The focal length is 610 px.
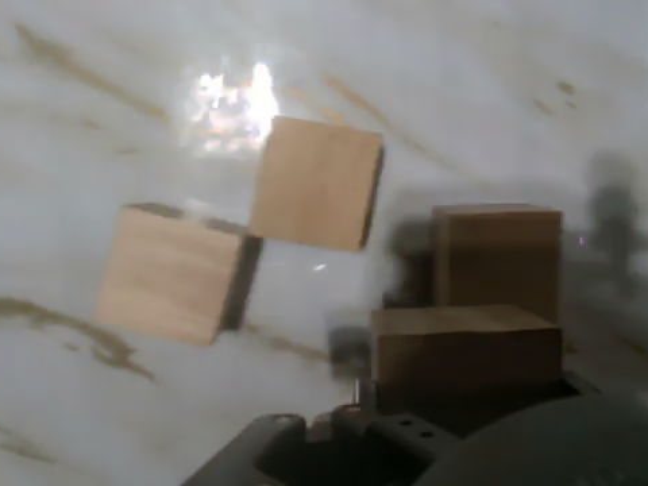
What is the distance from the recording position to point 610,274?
34.5 centimetres

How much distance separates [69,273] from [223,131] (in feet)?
0.37

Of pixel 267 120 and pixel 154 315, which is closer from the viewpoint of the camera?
pixel 154 315

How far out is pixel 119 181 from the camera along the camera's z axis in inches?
13.23

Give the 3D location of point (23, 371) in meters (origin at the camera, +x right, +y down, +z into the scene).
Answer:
(-0.160, 0.069, 0.337)

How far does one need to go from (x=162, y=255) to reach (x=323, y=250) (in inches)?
3.68

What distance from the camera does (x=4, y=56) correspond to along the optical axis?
1.090 feet

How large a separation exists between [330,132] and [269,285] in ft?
0.33

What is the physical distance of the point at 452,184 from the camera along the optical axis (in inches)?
13.43

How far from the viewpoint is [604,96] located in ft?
1.12

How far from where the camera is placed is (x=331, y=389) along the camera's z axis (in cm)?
34.3

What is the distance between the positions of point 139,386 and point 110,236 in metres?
0.08

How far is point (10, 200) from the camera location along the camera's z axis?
334mm

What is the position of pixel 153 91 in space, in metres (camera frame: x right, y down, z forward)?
(-0.091, -0.082, 0.335)

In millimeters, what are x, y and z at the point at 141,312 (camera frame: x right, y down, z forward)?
(-83, 32, 282)

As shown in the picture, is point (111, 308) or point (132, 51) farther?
point (132, 51)

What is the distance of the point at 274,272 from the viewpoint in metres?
0.34

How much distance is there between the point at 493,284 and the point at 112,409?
0.22 meters

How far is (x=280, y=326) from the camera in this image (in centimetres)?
34.1

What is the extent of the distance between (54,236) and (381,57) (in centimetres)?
20.2
